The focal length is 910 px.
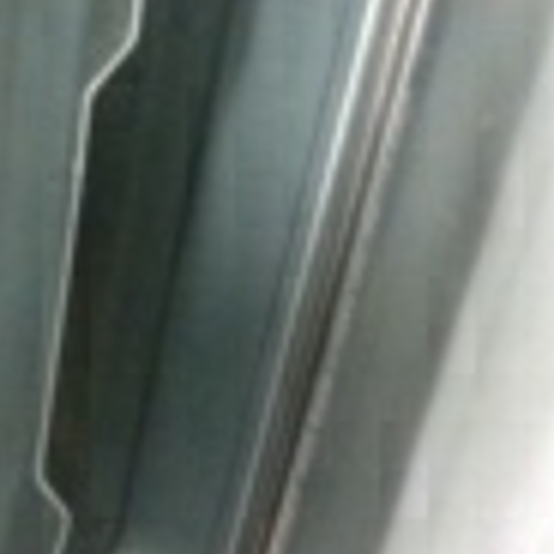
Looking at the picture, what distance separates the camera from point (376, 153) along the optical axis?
22.1 centimetres

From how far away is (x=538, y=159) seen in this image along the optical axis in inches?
8.19

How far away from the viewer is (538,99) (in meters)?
0.207

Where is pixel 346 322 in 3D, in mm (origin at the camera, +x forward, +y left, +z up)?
(237, -18, -12)

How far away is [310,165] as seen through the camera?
223 mm

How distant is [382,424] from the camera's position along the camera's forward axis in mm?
238

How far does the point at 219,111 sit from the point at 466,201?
6.9 centimetres

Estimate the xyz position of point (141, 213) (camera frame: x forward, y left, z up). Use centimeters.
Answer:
(26.4, 3.8, 1.8)

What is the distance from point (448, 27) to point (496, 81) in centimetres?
1.6

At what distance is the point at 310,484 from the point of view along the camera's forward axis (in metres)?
0.250

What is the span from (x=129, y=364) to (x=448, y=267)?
0.342ft

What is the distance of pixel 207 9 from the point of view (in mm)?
239

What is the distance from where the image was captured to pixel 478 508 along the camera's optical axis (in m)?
0.224

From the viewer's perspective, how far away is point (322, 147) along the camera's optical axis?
0.220 meters

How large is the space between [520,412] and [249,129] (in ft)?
0.320

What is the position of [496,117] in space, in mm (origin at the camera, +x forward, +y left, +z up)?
(212, -51, 37)

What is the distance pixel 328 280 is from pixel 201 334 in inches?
1.84
